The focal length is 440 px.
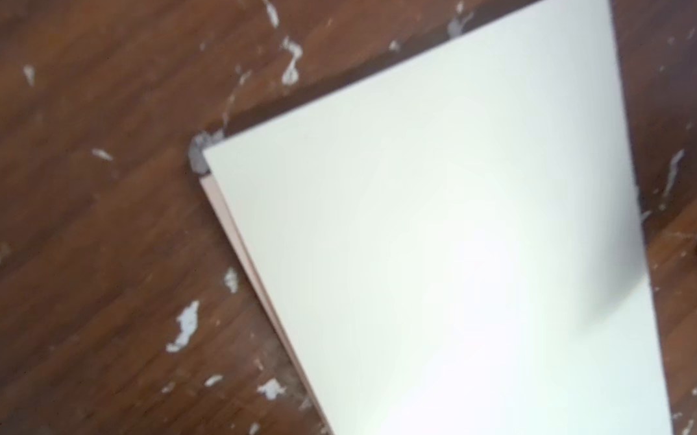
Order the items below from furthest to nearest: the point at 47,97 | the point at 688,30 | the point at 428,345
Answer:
the point at 688,30
the point at 428,345
the point at 47,97

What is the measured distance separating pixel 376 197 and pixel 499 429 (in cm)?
7.8

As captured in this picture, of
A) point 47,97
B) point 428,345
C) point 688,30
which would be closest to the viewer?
point 47,97

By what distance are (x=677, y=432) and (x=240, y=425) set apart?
0.17 metres

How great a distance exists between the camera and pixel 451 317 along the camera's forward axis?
114mm

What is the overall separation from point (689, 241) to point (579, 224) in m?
0.05

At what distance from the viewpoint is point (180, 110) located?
0.279 ft

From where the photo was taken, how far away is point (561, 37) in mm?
116

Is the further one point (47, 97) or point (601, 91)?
point (601, 91)

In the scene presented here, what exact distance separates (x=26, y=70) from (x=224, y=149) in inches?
1.37

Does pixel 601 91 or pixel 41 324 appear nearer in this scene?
pixel 41 324

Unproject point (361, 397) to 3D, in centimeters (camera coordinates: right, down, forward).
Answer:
(0.3, 4.3, 10.7)

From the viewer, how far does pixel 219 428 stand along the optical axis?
95 millimetres

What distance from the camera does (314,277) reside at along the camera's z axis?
98 mm

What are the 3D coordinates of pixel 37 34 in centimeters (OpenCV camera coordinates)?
(-5.3, -2.9, 7.6)

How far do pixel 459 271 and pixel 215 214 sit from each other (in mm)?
62

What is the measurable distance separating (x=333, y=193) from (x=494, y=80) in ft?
0.16

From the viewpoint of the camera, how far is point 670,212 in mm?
142

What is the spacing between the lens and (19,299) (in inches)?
3.10

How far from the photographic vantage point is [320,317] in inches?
3.93

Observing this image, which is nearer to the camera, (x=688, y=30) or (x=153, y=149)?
(x=153, y=149)

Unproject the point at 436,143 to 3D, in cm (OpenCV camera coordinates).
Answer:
(2.1, -1.6, 10.6)

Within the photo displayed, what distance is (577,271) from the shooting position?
0.13m
